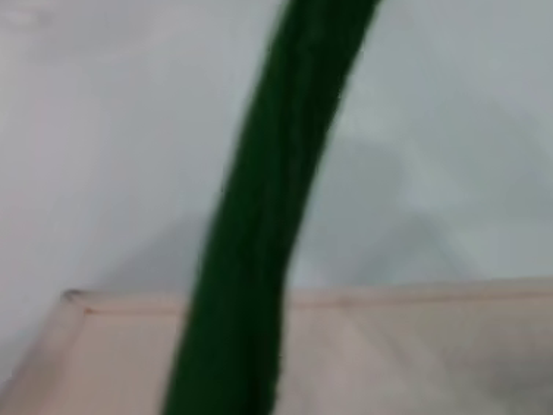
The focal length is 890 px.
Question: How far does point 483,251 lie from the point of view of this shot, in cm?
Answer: I'd estimate 40.0 cm.

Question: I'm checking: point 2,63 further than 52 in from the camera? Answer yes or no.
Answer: No.

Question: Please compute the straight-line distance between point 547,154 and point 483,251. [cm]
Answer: Close to 8.5 cm.

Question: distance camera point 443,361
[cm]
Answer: About 35.1 cm from the camera.

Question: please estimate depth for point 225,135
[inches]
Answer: Roughly 19.6 in.

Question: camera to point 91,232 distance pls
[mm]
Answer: Its depth is about 439 mm.

